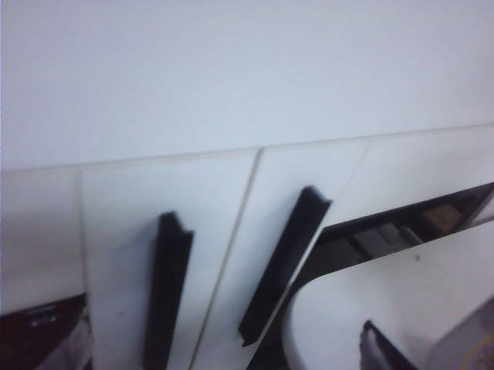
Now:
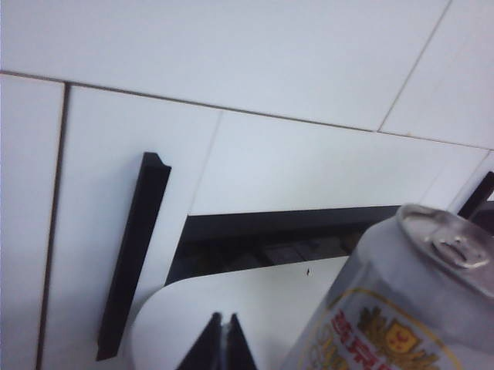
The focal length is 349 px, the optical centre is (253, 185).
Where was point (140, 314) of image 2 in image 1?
[293, 315]
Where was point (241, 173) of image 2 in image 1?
[374, 186]
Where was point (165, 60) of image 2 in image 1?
[337, 110]
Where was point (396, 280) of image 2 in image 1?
out of view
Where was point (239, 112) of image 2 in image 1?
[386, 136]
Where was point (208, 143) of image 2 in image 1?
[353, 168]
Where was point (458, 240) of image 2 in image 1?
out of view
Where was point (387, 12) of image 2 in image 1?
out of view
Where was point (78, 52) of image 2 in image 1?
[272, 123]
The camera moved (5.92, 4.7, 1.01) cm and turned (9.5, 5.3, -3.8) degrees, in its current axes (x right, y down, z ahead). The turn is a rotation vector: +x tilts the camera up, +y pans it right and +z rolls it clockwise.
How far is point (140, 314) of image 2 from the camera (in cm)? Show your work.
In image 1: (293, 315)
Lens distortion: small
With the camera's turn undone = (293, 315) rotated by (-9.5, -5.3, 3.8) degrees = (251, 386)
Parallax in x = 251 - 140 = 111 px
Pixels from centre = 251 - 253 = -2 px
Depth = (focal length * move right - pixels from centre * move ahead) / parallax = (349 * 5.92 - (-2) * 1.01) / 111 = (2066.08 - (-2.02)) / 111 = 2068.1 / 111 = 18.6 cm
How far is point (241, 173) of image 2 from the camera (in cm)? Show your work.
In image 1: (374, 186)
Lens distortion: small
With the camera's turn undone = (374, 186) rotated by (-9.5, -5.3, 3.8) degrees = (338, 251)
Parallax in x = 338 - 241 = 97 px
Pixels from centre = 338 - 253 = 85 px
Depth = (focal length * move right - pixels from centre * move ahead) / parallax = (349 * 5.92 - 85 * 1.01) / 97 = (2066.08 - 85.85) / 97 = 1980.23 / 97 = 20.4 cm
